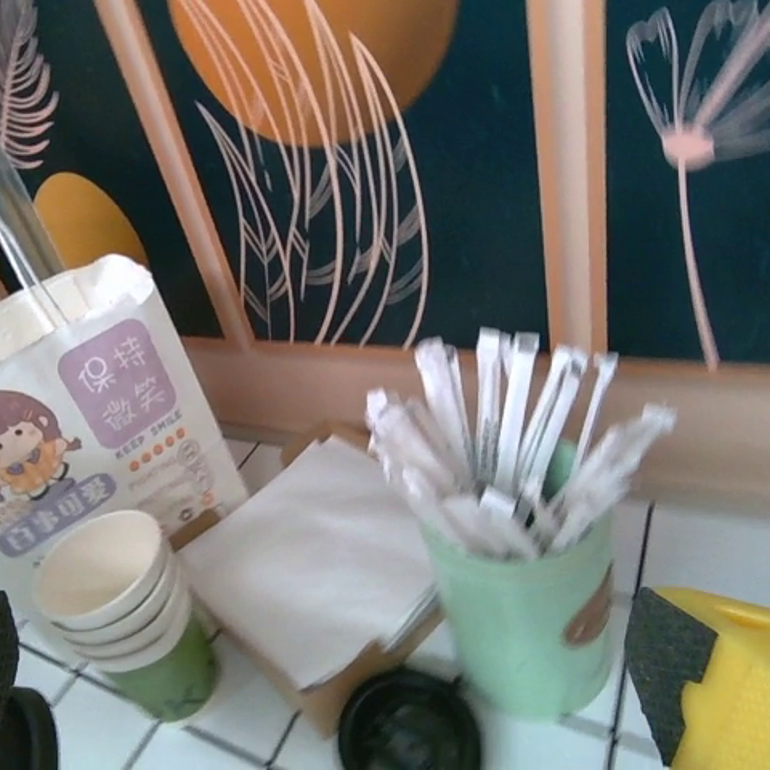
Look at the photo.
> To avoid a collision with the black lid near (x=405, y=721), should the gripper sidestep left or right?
Left
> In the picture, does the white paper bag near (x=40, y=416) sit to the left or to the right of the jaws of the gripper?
Left
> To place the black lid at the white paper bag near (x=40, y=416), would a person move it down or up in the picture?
Up
